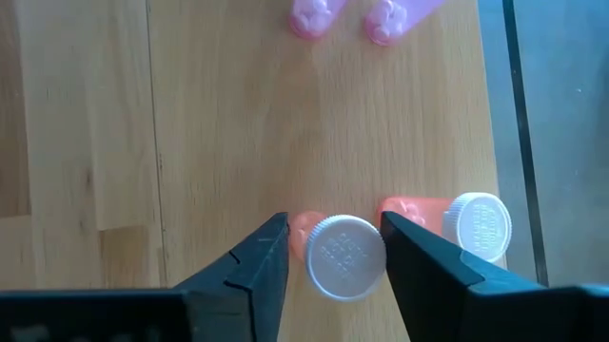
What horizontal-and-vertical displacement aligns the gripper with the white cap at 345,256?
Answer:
right: 0.000 meters; down: 0.003 meters
